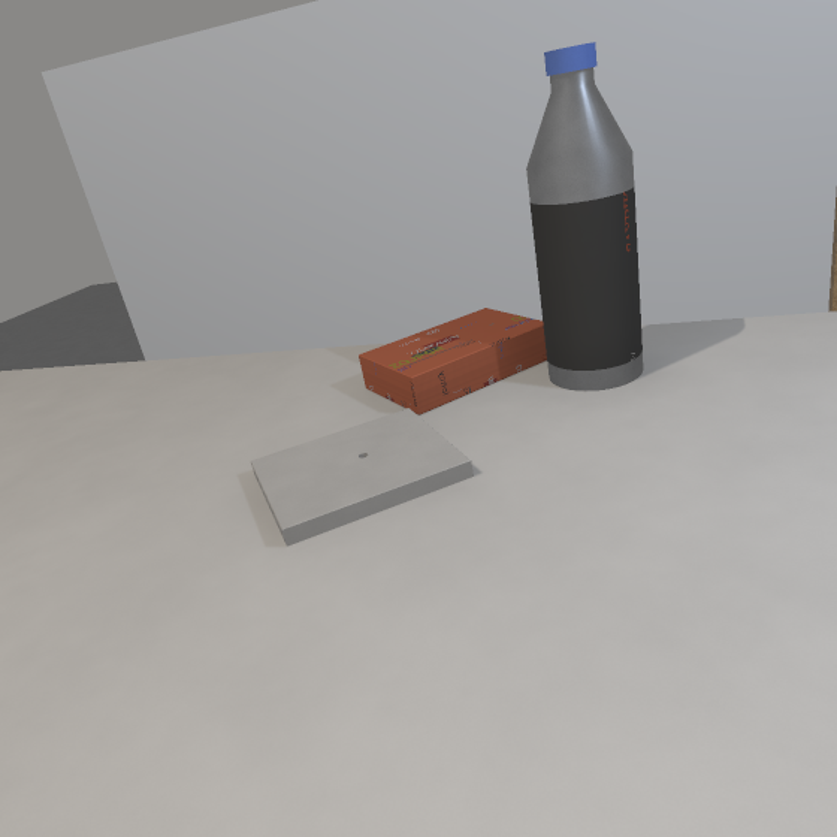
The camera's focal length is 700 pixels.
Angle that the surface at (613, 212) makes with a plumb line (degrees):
0°
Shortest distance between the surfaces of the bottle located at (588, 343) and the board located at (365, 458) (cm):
10.3 cm
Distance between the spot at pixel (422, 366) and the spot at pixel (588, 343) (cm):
11.4 cm
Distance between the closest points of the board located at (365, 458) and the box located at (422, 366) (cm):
1.0 cm
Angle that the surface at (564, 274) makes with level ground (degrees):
90°
